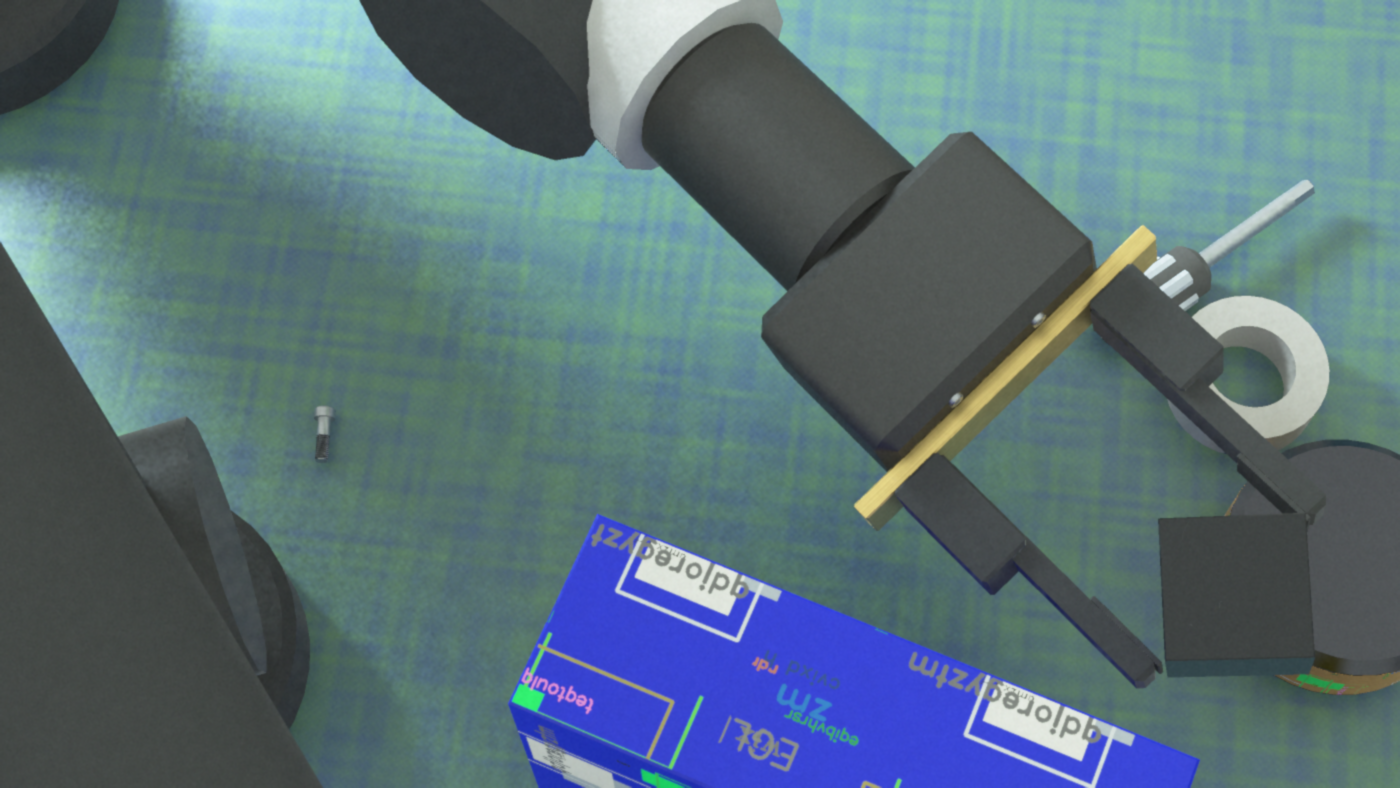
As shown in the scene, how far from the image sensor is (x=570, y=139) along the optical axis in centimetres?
73.1

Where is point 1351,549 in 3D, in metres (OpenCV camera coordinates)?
(0.223, 0.053, 0.762)

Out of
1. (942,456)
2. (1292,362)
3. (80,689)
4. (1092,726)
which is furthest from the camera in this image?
(1292,362)

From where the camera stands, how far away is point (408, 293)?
0.840 m

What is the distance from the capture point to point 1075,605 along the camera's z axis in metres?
0.644

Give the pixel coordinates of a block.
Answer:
(1236,595)

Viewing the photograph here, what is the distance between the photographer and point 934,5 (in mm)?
884

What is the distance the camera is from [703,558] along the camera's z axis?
590mm

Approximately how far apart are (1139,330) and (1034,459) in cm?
16.2

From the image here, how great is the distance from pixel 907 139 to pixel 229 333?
0.882 feet

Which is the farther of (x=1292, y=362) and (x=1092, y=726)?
(x=1292, y=362)

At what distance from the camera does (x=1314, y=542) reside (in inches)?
30.03

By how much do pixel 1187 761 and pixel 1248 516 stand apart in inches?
3.56

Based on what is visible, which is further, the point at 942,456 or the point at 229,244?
the point at 229,244

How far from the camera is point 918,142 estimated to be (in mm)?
861

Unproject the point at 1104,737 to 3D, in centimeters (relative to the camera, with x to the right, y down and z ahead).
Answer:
(10.4, 8.8, 57.1)

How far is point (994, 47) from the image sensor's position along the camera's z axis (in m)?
0.877

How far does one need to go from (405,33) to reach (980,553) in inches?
10.24
